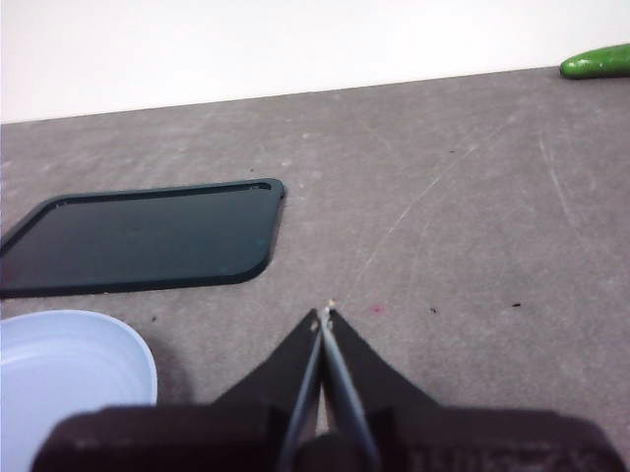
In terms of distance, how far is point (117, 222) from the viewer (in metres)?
0.436

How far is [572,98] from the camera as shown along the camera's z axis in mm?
588

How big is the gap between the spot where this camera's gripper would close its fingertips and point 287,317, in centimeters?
17.9

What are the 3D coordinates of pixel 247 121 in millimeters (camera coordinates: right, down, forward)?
(-113, -170, 665)

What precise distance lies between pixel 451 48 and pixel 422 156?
31.8 cm

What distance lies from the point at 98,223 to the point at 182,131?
0.875ft

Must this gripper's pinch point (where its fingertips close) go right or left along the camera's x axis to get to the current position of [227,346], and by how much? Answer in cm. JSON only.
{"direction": "left", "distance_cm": 6.3}

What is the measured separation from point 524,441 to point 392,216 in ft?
1.152

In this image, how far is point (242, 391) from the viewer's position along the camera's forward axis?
8.3 cm

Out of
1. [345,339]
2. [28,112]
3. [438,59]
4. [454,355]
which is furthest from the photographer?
[28,112]

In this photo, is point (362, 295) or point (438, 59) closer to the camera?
point (362, 295)

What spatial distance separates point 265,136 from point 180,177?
0.142 meters

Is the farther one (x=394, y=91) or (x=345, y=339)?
(x=394, y=91)

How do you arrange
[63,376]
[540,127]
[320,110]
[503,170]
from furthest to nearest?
[320,110] > [540,127] > [503,170] > [63,376]

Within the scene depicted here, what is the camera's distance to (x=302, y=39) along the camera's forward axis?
2.345 feet

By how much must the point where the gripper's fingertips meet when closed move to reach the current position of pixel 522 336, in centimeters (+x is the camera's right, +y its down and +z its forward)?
(12.1, 3.6, 13.7)

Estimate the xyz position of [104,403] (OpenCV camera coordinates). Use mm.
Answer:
(-130, 101, 267)

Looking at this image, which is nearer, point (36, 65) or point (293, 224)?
point (293, 224)

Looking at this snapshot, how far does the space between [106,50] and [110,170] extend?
29.5 cm

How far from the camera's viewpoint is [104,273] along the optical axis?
36.6cm

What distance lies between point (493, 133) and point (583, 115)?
0.375 feet

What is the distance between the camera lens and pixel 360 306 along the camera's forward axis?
30.9cm

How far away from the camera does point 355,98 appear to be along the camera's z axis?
69.8 centimetres

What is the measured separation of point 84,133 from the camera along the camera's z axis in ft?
2.327

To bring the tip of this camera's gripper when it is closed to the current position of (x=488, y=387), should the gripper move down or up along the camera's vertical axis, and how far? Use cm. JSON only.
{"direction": "down", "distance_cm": 5.8}

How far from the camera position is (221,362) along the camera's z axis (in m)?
0.282

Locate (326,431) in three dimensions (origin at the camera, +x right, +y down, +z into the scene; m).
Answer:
(0.002, 0.102, 0.231)
